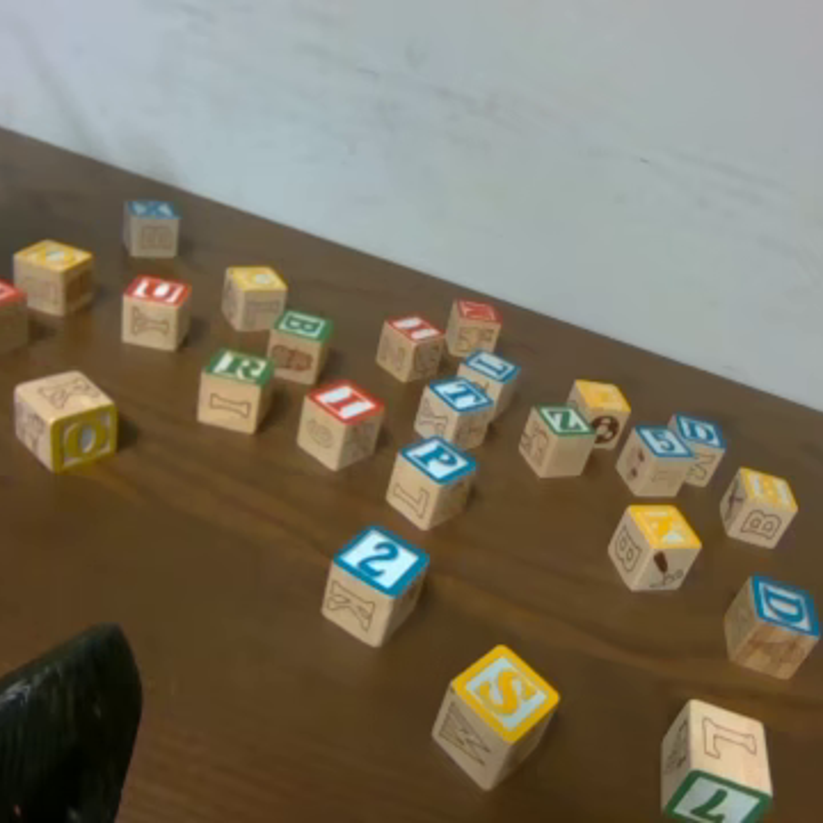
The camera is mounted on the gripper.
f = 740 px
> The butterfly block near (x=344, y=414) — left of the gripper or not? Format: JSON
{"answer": true}
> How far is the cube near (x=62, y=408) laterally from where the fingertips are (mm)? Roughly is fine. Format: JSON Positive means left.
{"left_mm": 187}
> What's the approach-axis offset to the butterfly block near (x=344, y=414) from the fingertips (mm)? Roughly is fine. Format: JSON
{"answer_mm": 259}
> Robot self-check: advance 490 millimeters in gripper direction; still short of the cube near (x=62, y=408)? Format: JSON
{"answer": false}
